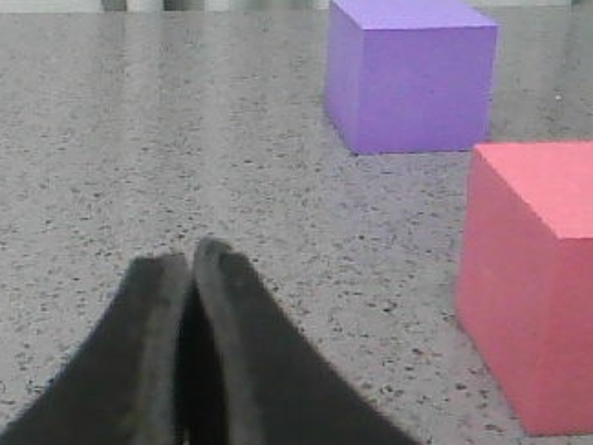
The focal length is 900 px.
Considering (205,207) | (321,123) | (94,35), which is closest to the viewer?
(205,207)

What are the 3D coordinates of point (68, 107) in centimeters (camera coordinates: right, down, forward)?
(-11.9, -5.9, 45.7)

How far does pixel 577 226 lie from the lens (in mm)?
235

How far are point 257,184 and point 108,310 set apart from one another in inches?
11.19

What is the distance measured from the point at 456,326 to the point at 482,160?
56mm

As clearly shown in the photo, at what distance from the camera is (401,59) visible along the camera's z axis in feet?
1.30

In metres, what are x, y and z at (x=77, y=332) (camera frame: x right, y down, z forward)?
(-0.068, 0.034, 0.282)

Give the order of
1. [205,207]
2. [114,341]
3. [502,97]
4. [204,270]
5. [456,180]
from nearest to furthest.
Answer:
1. [114,341]
2. [204,270]
3. [205,207]
4. [456,180]
5. [502,97]

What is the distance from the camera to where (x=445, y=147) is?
42.3 cm

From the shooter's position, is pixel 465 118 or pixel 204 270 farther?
pixel 465 118

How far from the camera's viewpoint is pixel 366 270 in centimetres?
32.5

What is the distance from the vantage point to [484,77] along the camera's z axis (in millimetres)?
410

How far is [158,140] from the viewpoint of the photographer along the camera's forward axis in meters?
0.42

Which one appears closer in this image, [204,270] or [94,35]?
[204,270]

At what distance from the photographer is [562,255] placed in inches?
9.14

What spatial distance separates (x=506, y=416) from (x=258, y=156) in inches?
7.23

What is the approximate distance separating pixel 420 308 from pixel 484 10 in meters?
0.42

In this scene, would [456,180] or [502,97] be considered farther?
[502,97]

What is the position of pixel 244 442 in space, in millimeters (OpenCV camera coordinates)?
(-4, 18, 77)

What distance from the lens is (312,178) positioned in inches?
15.38

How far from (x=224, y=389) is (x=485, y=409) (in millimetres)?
188

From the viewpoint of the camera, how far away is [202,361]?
0.345 feet

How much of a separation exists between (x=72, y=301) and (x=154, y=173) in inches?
4.13
